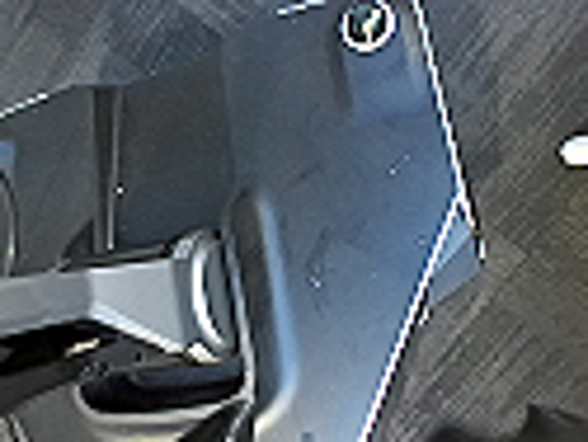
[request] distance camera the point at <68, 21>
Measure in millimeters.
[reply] The point at <68, 21> sits about 876 mm away.
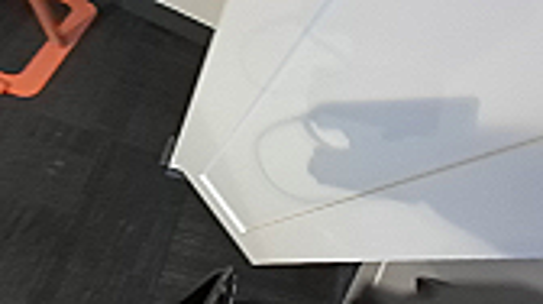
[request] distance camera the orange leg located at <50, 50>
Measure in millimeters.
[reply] The orange leg located at <50, 50> sits about 894 mm away.
